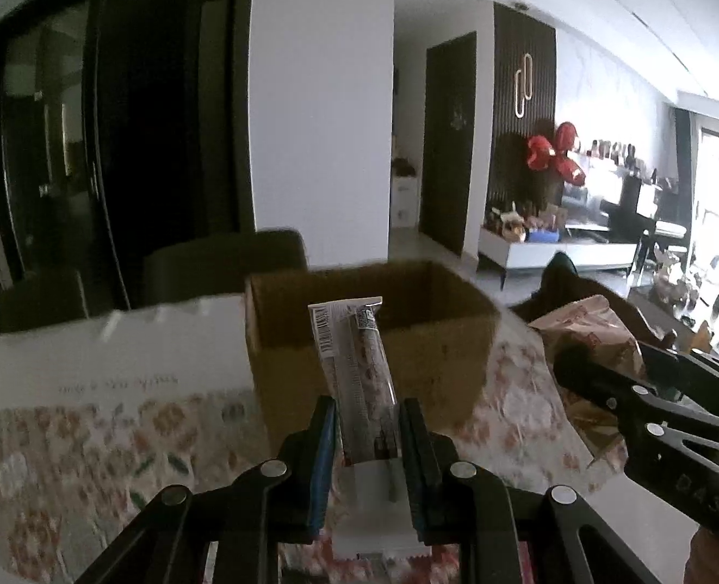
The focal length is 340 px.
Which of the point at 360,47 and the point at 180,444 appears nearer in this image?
the point at 180,444

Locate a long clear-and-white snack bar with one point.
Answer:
(355, 372)

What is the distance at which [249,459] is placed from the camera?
1.025 feet

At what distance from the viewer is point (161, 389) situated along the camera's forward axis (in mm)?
402

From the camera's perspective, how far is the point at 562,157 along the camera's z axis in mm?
2172

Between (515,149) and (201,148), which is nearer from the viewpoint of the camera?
(201,148)

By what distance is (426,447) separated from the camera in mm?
85

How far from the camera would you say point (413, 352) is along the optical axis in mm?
279

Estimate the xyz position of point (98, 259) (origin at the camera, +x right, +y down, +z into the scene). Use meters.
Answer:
(-1.269, -0.191, 1.263)

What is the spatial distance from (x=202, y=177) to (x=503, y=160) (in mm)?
2133

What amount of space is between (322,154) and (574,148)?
7.791ft

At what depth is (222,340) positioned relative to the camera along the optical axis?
0.516 meters

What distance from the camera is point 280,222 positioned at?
4.503 feet

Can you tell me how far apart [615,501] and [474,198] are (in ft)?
8.709

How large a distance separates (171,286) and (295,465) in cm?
68.2

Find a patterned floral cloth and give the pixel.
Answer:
[73,453]

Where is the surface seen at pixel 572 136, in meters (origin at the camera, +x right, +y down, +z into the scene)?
(1.782, -1.369, 2.195)

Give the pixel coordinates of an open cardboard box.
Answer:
[439, 352]

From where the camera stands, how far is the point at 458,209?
2.884 meters

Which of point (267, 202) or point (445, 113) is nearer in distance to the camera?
point (267, 202)
